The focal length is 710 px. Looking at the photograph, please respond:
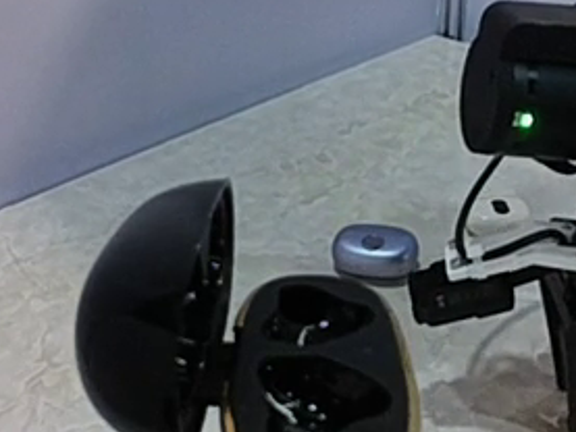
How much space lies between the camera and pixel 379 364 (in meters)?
0.09

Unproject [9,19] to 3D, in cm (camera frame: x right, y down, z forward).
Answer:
(-24.4, -16.5, 56.7)

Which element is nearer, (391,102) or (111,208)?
(111,208)

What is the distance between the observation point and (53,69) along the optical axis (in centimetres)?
61.8

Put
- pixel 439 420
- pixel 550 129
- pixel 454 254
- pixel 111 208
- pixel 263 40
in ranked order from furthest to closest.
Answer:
pixel 263 40, pixel 111 208, pixel 439 420, pixel 454 254, pixel 550 129

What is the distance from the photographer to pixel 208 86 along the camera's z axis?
754 mm

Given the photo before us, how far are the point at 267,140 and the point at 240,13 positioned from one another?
150mm

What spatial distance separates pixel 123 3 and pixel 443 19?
1.811 feet

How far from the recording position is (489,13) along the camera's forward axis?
0.30 m

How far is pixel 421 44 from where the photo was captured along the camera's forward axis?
94.5 centimetres

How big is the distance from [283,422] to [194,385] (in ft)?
0.04

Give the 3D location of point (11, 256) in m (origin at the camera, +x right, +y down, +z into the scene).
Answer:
(-0.224, 0.037, 0.548)

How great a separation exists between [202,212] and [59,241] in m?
0.50

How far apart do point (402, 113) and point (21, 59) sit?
399mm

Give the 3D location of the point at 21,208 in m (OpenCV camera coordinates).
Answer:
(-0.240, -0.003, 0.611)

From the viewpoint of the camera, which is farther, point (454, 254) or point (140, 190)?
point (140, 190)

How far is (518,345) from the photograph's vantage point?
44.6 centimetres

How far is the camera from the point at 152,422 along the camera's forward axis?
0.09 metres

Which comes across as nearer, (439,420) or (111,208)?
(439,420)

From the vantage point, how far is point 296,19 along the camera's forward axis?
2.657 ft

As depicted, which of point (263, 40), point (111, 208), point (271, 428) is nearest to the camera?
point (271, 428)

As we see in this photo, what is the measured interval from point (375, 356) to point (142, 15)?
632 millimetres

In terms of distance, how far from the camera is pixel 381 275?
50.6 cm
